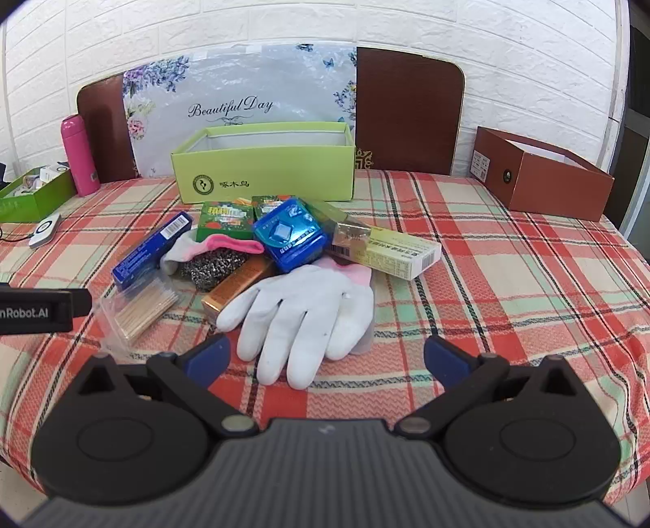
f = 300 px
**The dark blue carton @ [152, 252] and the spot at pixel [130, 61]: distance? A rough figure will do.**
~52 cm

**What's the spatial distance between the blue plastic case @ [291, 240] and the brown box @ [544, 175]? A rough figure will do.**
~45 cm

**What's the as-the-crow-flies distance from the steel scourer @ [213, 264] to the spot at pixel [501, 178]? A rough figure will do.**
~49 cm

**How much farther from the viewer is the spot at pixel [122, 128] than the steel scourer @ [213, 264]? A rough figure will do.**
~23 cm

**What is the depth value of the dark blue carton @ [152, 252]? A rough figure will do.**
~28 cm

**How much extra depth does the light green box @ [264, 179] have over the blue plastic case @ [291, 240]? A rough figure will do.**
~15 cm

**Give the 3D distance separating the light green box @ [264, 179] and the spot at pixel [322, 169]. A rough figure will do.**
~9 cm

